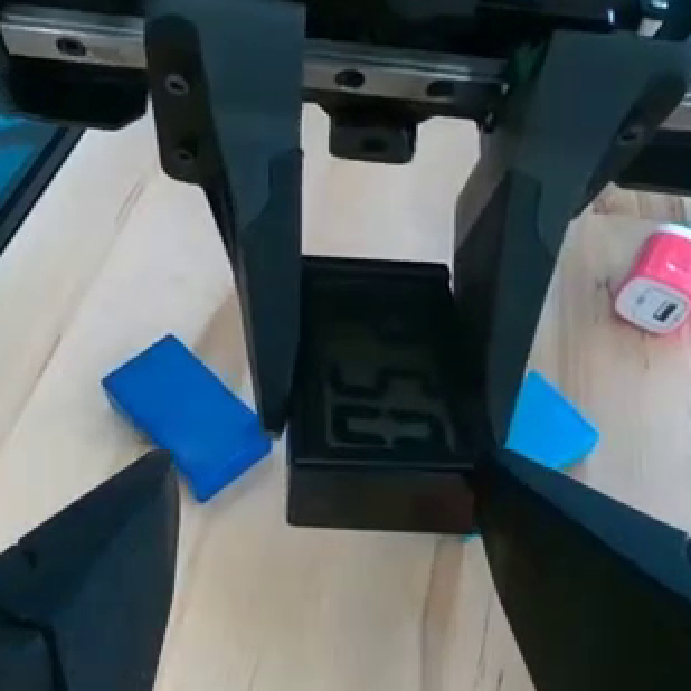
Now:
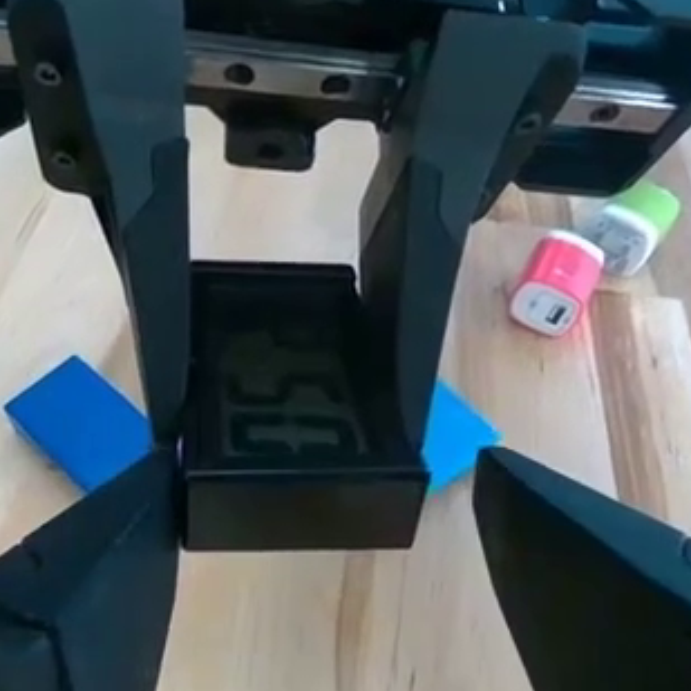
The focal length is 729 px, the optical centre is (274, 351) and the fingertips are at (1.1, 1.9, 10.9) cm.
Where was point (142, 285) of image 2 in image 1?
[256, 282]
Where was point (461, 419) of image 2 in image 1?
[561, 416]
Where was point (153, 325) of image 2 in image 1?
[265, 320]
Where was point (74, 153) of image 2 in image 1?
[194, 150]
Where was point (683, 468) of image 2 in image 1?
out of view
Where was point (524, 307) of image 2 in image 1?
[630, 303]
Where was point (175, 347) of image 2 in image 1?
[285, 340]
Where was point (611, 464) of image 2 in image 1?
out of view
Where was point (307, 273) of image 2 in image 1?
[406, 272]
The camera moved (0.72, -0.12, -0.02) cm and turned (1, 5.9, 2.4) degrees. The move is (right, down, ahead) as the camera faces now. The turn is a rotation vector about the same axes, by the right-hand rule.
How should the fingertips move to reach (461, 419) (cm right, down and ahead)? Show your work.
Same point in image 1: (561, 416)
Lens distortion: small
Without the rotation = (561, 416) rotated by (-1, -5.9, -2.4) degrees = (480, 416)
Shift in x = 480 - 461 = 19 px
Pixels from centre = 480 - 274 = 206 px
Depth = (focal length × move right - pixels from centre × move ahead) / shift = (729 × 0.72 - 206 × (-0.02)) / 19 = (524.88 - (-4.12)) / 19 = 529 / 19 = 27.8 cm
Right of the camera = (x - centre x) × depth / focal length = (461 - 274) × 27.8 / 729 = 7.1 cm
Down from the camera = (y - centre y) × depth / focal length = (419 - 351) × 27.8 / 729 = 2.6 cm
Offset = (right, down, depth) - fingertips = (7.1, 2.6, 27.8) - (1.1, 1.9, 10.9) = (6.0, 0.7, 16.9) cm
Between the fingers? no
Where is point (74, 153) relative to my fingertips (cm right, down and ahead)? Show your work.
Same point in image 1: (194, 150)
Lens distortion: small
Without the rotation = (194, 150) rotated by (-1, -5.9, -2.4) degrees = (109, 165)
Shift in x = 109 - 74 = 35 px
Pixels from centre = 109 - 274 = -165 px
Depth = (focal length × move right - pixels from centre × move ahead) / shift = (729 × 0.72 - (-165) × (-0.02)) / 35 = (524.88 - 3.3) / 35 = 521.58 / 35 = 14.9 cm
Right of the camera = (x - centre x) × depth / focal length = (74 - 274) × 14.9 / 729 = -4.1 cm
Down from the camera = (y - centre y) × depth / focal length = (153 - 351) × 14.9 / 729 = -4.0 cm
Offset = (right, down, depth) - fingertips = (-4.1, -4.0, 14.9) - (1.1, 1.9, 10.9) = (-5.2, -5.9, 4.0) cm
Between the fingers? no
